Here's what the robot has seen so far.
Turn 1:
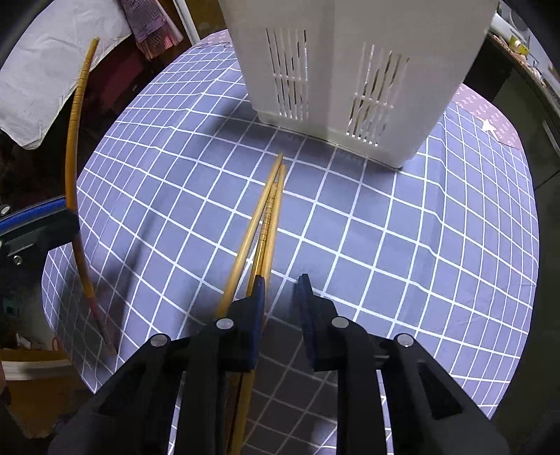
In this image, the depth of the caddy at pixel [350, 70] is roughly 88 millimeters.
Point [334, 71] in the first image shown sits 93 millimeters from the camera.
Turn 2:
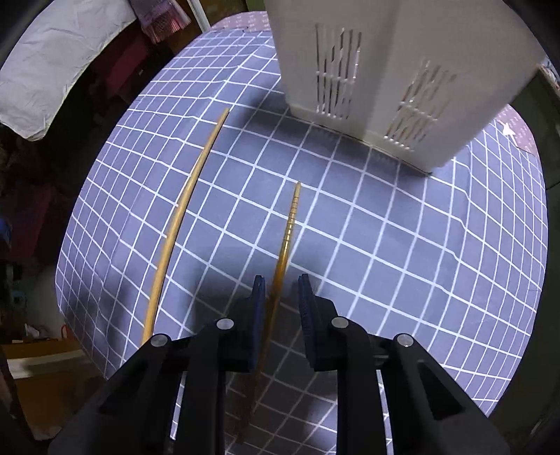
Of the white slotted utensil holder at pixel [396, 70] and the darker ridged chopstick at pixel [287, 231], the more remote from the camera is the darker ridged chopstick.
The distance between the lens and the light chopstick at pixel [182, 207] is 165 millimeters.
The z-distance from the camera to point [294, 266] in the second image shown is 143 millimeters.
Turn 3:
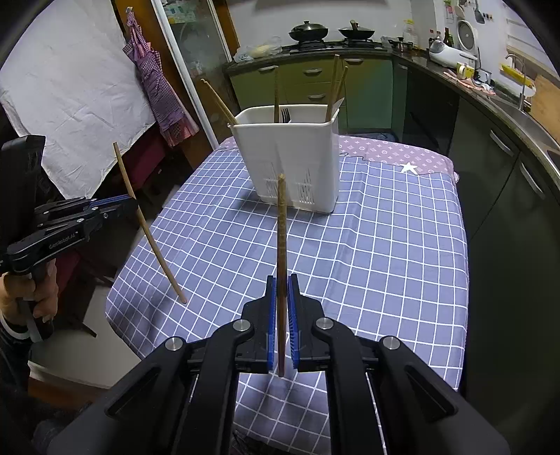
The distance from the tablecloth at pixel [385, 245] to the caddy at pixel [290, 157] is 181 millimeters.
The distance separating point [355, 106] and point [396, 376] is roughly 1873 millimeters.
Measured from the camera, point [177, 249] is 366 millimeters away.
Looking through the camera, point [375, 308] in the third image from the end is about 124 millimeters away.
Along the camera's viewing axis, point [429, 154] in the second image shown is 119 millimeters out.
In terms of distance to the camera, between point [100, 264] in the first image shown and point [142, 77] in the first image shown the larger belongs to point [142, 77] in the first image shown.
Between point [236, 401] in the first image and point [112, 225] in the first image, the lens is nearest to point [236, 401] in the first image.
